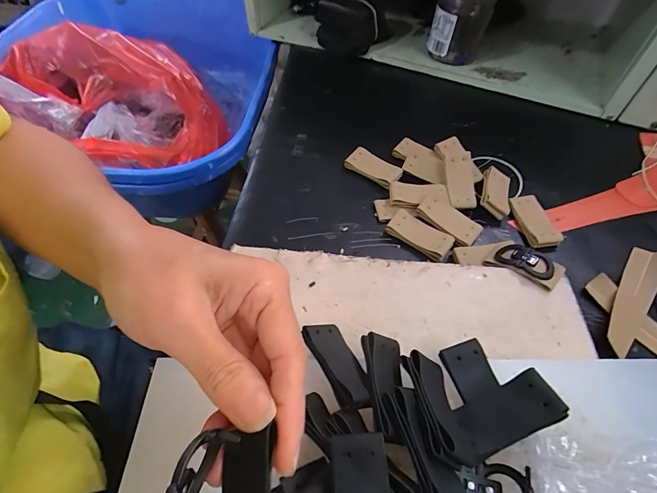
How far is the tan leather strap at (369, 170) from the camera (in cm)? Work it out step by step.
Opposite edges: (349, 155), (397, 180)
Physical span ≈ 6.1 cm
Span in pixels = √((397 − 349)² + (180 − 155)²) = 54 px
Focal length ≈ 350 px
Depth = focal length × physical span ÷ span in pixels = 350 × 6.1 ÷ 54 = 39.5 cm
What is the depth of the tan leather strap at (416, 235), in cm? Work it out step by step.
Opposite edges: (391, 219), (449, 252)
Physical span ≈ 6.7 cm
Span in pixels = √((449 − 391)² + (252 − 219)²) = 67 px
Depth = focal length × physical span ÷ span in pixels = 350 × 6.7 ÷ 67 = 35.0 cm
